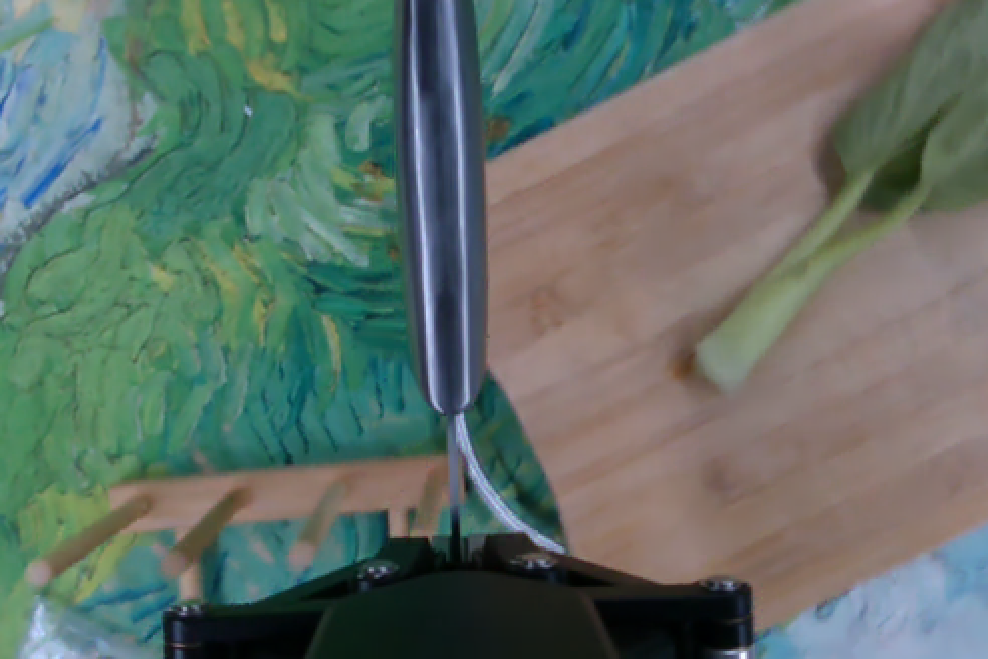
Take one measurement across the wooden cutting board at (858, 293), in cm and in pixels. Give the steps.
Actual size ≈ 22.4 cm
Opposite edges: (737, 35), (969, 529)
Apparent size = sqrt((969 - 737)^2 + (529 - 35)^2) = 546 px
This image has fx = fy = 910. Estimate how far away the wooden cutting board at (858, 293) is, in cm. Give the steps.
Distance from the camera = focal length * actual size / apparent size = 910 * 22.4 / 546 = 37.3 cm
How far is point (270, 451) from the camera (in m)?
0.39
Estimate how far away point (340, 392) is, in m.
0.39
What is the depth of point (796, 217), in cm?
36.8
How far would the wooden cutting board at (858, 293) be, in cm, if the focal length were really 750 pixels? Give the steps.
Distance from the camera = focal length * actual size / apparent size = 750 * 22.4 / 546 = 30.8 cm
